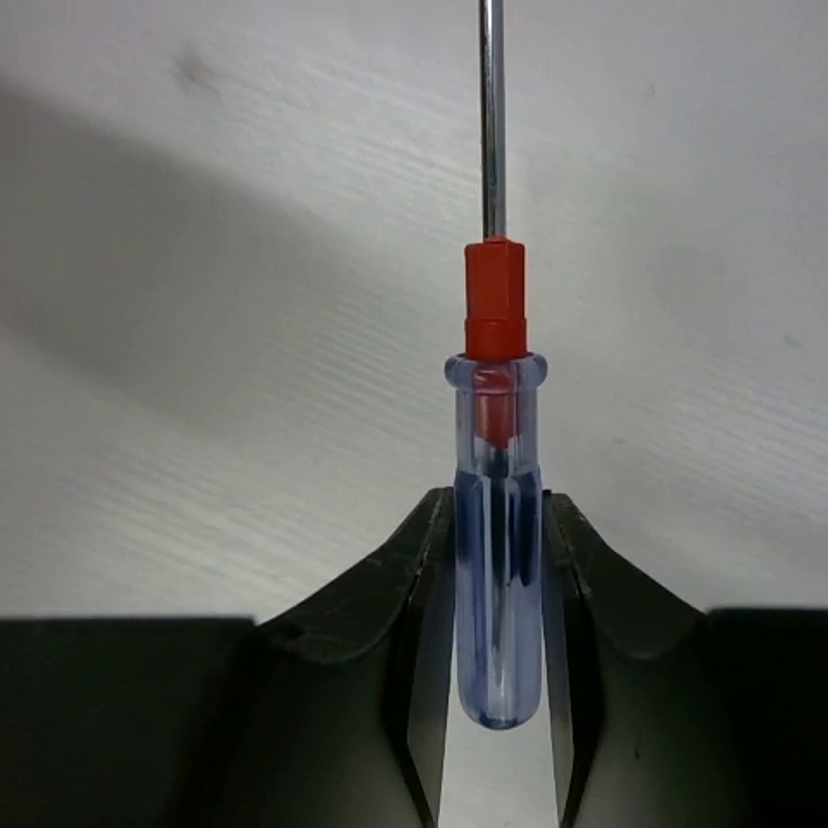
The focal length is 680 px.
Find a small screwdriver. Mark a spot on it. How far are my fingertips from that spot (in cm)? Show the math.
Where the fingertips would meet: at (497, 506), depth ≈ 14.9 cm
Small screwdriver: at (495, 311), depth ≈ 13.1 cm
Forward = object depth - fingertip depth = 13.1 - 14.9 = -1.8 cm
Right of the fingertips ≈ 0.0 cm
Down from the fingertips ≈ -4.0 cm
Distance = sqrt(forward^2 + right^2 + down^2) = sqrt((-1.8)^2 + 0.0^2 + (-4.0)^2) = 4.4 cm
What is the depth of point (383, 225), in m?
0.195
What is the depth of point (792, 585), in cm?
20.0
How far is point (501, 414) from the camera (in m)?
0.135
